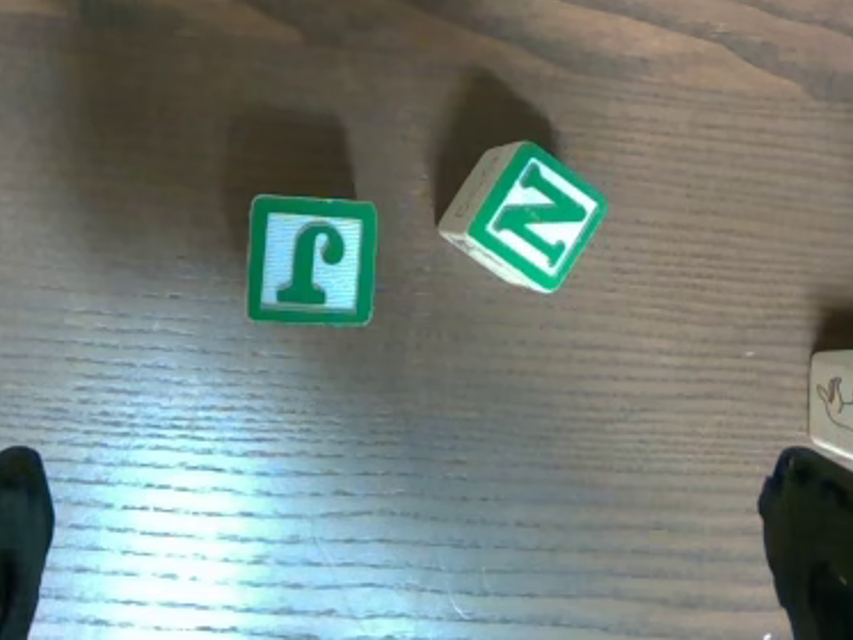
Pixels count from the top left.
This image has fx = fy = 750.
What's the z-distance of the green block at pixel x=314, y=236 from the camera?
around 17.8 cm
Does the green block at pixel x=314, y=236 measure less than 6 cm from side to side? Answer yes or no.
yes
